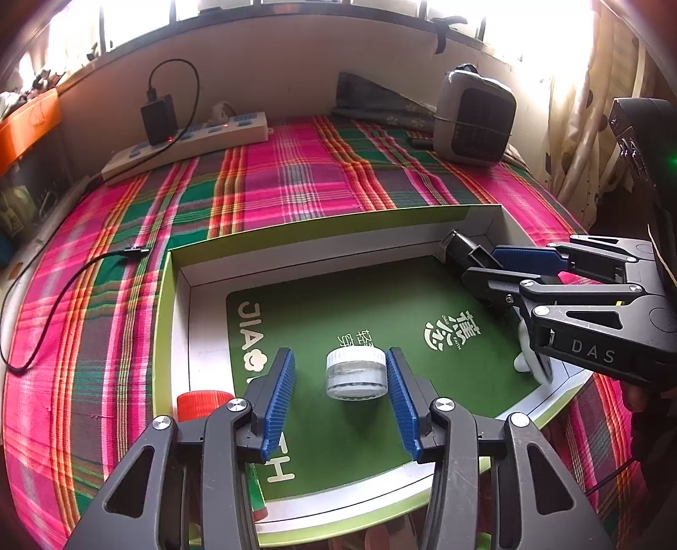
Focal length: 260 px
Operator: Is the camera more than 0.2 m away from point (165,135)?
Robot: Yep.
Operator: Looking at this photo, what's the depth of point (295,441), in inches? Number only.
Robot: 4.1
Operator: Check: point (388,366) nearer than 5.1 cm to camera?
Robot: Nope.
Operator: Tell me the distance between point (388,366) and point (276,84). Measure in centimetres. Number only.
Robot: 43.0
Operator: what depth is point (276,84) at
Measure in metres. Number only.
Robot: 0.315
